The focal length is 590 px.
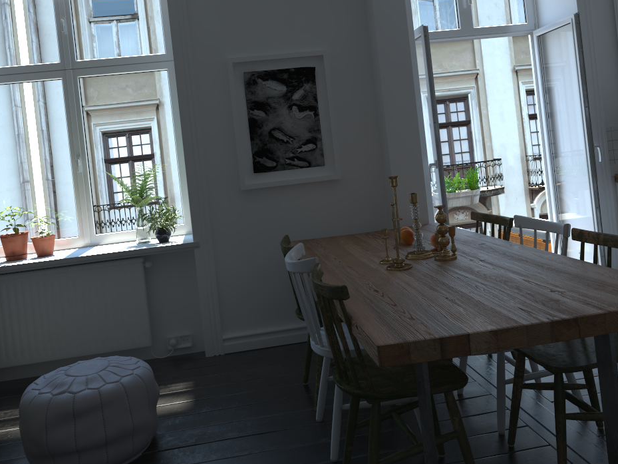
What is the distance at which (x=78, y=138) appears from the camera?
4190 mm

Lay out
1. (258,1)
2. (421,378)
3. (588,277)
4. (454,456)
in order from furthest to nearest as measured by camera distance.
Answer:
(258,1) > (454,456) > (588,277) > (421,378)

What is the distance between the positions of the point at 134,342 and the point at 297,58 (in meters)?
2.19

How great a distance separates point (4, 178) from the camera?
13.7 ft

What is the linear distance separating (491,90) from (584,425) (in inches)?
439

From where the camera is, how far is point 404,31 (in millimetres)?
3785

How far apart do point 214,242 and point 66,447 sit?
1678mm

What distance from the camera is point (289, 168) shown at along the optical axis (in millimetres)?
3974

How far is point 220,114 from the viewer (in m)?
3.87

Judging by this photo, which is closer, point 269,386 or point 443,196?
point 269,386

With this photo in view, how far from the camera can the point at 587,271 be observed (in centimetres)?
221

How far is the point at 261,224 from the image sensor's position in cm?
399

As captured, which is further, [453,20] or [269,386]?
[453,20]

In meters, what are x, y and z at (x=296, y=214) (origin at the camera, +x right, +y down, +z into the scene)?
(-0.09, -0.12, 4.02)

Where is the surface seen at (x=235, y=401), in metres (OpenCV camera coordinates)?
(-0.39, 0.89, 3.24)

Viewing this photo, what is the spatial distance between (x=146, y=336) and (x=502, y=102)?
10.8 meters

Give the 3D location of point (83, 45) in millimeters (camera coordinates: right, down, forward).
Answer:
(-1656, -1360, 4143)

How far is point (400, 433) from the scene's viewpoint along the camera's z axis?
107 inches

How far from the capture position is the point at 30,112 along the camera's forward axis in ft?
13.6

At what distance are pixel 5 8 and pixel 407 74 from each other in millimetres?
2912

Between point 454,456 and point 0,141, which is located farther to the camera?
point 0,141

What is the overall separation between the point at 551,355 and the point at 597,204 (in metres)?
2.44

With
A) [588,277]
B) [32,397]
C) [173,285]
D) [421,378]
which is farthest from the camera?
[173,285]
